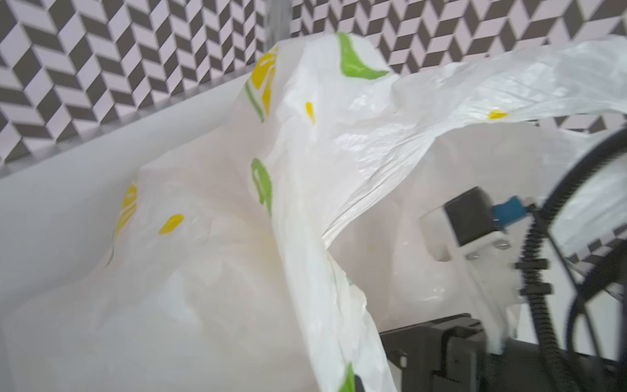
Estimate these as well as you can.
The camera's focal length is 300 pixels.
what depth is the spot at pixel (69,247) at
[1] 28 cm [2] 50 cm [3] 16 cm
Answer:
[1]
does the spot at pixel (418,129) exceed 10 cm in distance from the camera
[1] No [2] Yes
Answer:
[2]
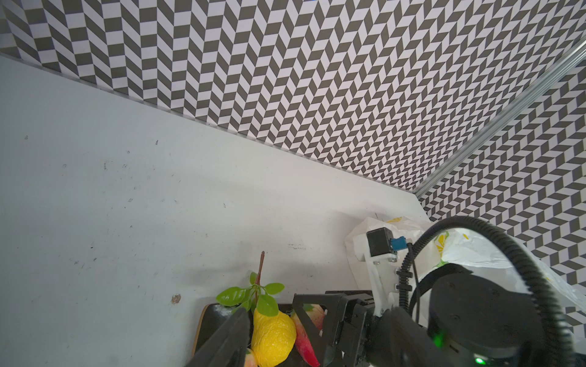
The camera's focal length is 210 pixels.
what depth is the spot at pixel (323,220) at
[1] 50 cm [2] 28 cm
Answer:
[1]
does the spot at pixel (114,23) exceed 14 cm in distance from the camera
[1] No [2] Yes
Answer:
[2]
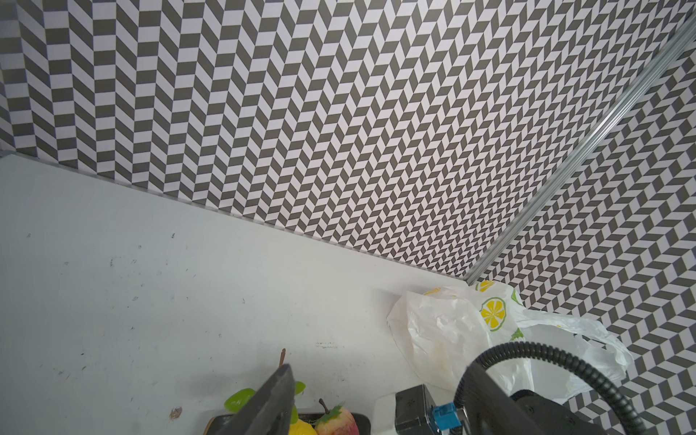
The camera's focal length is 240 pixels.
what depth is the spot at pixel (477,296) at
[1] 89 cm [2] 50 cm
Answer:
[2]
does the spot at pixel (295,123) exceed 20 cm in distance from the camera
[1] Yes [2] No
Answer:
[1]
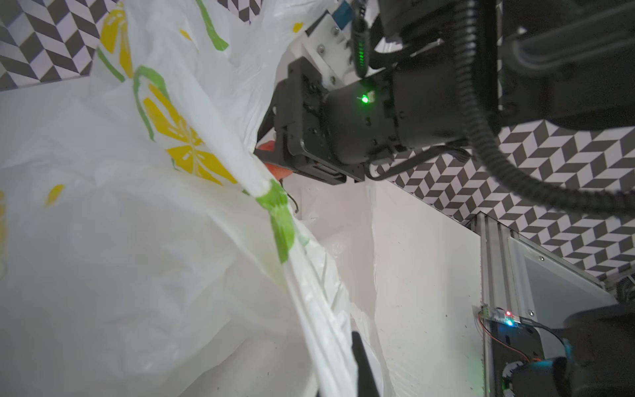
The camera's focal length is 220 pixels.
what depth is the spot at pixel (447,257) at
[1] 37 cm [2] 19 cm
Answer:
[1]
does the spot at pixel (379,138) exceed 9 cm in distance from the camera
[1] Yes [2] No
Answer:
[1]
